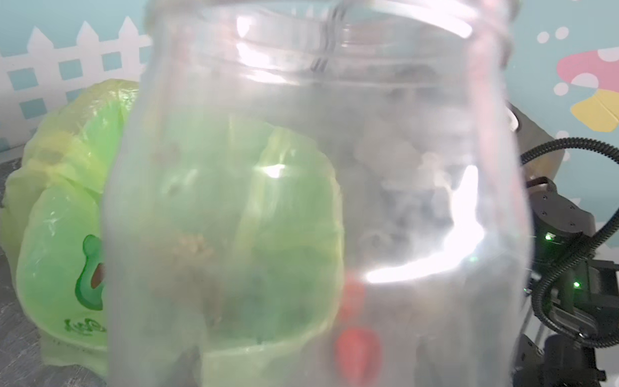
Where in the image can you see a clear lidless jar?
(318, 208)

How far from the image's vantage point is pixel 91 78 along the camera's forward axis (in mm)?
520

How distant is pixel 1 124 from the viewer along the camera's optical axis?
47.3 centimetres

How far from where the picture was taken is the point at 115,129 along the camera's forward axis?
0.897ft

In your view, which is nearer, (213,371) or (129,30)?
(213,371)

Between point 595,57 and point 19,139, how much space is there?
941 mm

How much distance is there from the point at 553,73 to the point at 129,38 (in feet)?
2.427

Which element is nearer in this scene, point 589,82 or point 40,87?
point 40,87

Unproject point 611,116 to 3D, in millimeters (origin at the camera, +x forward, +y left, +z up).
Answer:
(592, -525, 126)

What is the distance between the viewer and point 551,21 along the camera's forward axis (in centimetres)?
59.4

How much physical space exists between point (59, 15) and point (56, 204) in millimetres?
360

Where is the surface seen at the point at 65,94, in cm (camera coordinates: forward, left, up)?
(50.9, 37.6, 14.3)

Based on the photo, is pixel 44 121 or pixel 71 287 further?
pixel 44 121

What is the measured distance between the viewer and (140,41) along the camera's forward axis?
542 mm

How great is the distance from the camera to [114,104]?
0.269 meters

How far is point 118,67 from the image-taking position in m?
0.540

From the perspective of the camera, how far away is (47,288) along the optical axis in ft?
0.641

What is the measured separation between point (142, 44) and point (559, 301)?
0.675 m
